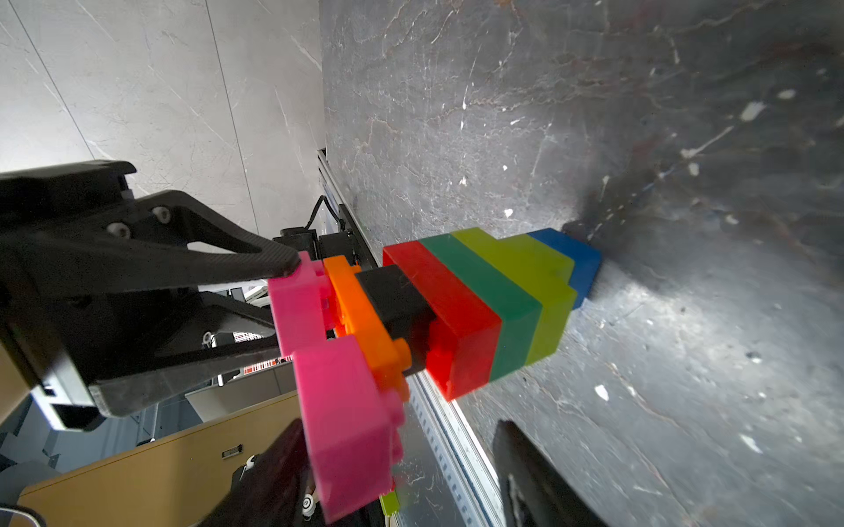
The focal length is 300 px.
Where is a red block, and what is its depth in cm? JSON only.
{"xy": [474, 310], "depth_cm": 11.9}
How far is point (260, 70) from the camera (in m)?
0.592
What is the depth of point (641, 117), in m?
0.125
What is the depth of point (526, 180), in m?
0.185
